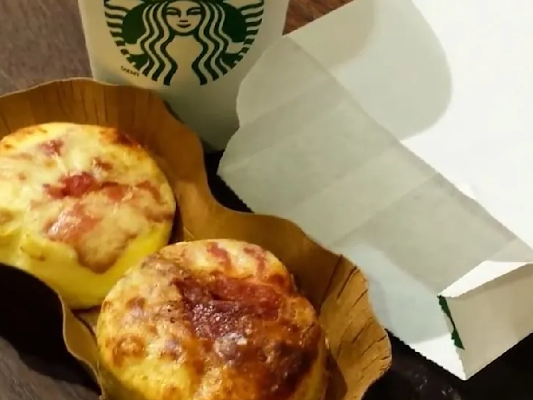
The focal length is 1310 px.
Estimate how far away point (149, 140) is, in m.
0.419
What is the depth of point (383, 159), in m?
0.410
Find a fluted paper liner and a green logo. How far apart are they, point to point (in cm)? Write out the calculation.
Fluted paper liner: at (192, 222), depth ~ 40.2 cm
Green logo: at (183, 20), depth ~ 39.3 cm
Gap in the image plane ~ 6.1 cm
Depth gap = 40.2 - 39.3 = 0.9 cm
Total distance = sqrt(gap in the image plane**2 + depth gap**2) = sqrt(6.1**2 + 0.9**2) = 6.2 cm
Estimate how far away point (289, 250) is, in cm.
37.9
